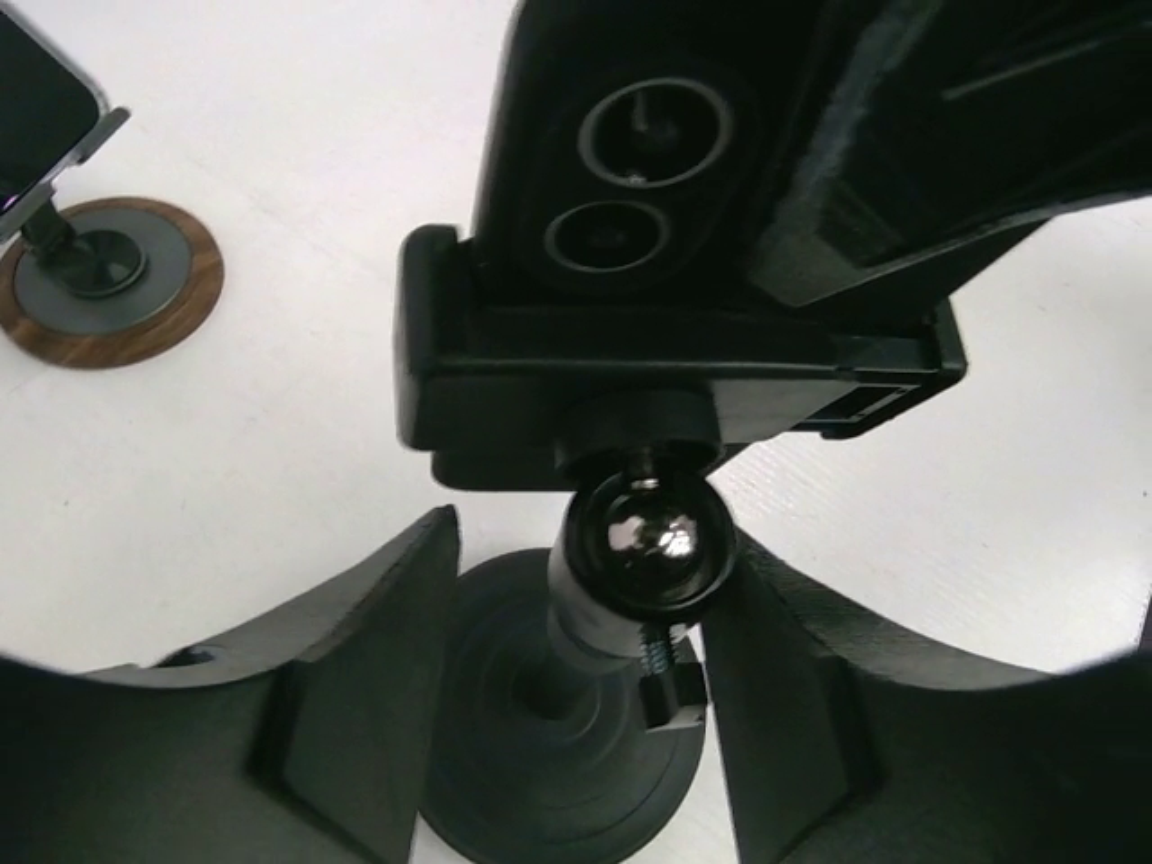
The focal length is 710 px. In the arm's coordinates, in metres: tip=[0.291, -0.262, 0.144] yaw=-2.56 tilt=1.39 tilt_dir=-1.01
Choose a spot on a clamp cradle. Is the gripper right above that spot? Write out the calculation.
Clamp cradle: pixel (539, 389)
Spot straight below the gripper: (572, 524)
Gap right in the image ≈ -0.010 m
Gap up in the image ≈ -0.009 m (measured parallel to the ground, though from here the point appears above the landing spot)
Image right, in the arm's axes = (cos(yaw), sin(yaw)) = (cos(-2.56), sin(-2.56)) = (-0.836, -0.549)
Image up, in the arm's axes = (-sin(yaw), cos(yaw)) = (0.549, -0.836)
Move = gap right · image right + gap up · image up = -0.010 · (-0.836, -0.549) + (-0.009) · (0.549, -0.836) = (0.003, 0.013) m
Goal = tip + move = (0.291, -0.262) + (0.003, 0.013) = (0.294, -0.249) m
Distance to move = √(0.003² + 0.013²) = 0.013 m
Lined up (within 0.02 m)? 0.013 < 0.02, so yes
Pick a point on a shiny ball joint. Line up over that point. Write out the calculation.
Shiny ball joint: pixel (648, 530)
Spot straight below the gripper: (572, 524)
Gap right in the image ≈ 0.005 m
Gap up in the image ≈ -0.021 m
Image right, in the arm's axes = (cos(yaw), sin(yaw)) = (cos(-2.56), sin(-2.56)) = (-0.836, -0.549)
Image up, in the arm's axes = (-sin(yaw), cos(yaw)) = (0.549, -0.836)
Move = gap right · image right + gap up · image up = 0.005 · (-0.836, -0.549) + (-0.021) · (0.549, -0.836) = (-0.016, 0.015) m
Goal = tip + move = (0.291, -0.262) + (-0.016, 0.015) = (0.275, -0.247) m
Distance to move = √((-0.016)² + 0.015²) = 0.022 m
Lined up already (within 0.02 m)? 0.022 ≥ 0.02, so no
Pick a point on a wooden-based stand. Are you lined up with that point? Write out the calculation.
Wooden-based stand: pixel (112, 287)
Spot straight below the gripper: (572, 524)
Gap right in the image ≈ -0.186 m
Gap up in the image ≈ 0.144 m
Image right, in the arm's axes = (cos(yaw), sin(yaw)) = (cos(-2.56), sin(-2.56)) = (-0.836, -0.549)
Image up, in the arm's axes = (-sin(yaw), cos(yaw)) = (0.549, -0.836)
Move = gap right · image right + gap up · image up = -0.186 · (-0.836, -0.549) + 0.144 · (0.549, -0.836) = (0.235, -0.018) m
Goal = tip + move = (0.291, -0.262) + (0.235, -0.018) = (0.526, -0.280) m
Distance to move = √(0.235² + (-0.018)²) = 0.236 m
Lined up (within 0.02 m)? 0.236 ≥ 0.02, so no
